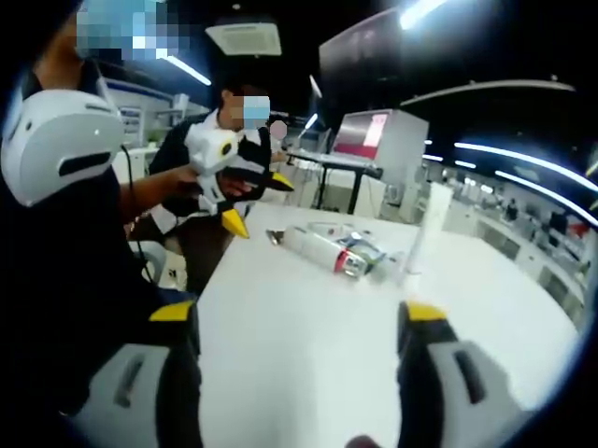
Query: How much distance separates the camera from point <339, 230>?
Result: 47.6 cm
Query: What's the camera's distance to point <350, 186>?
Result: 206.9 cm
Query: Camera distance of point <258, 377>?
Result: 13.6 cm
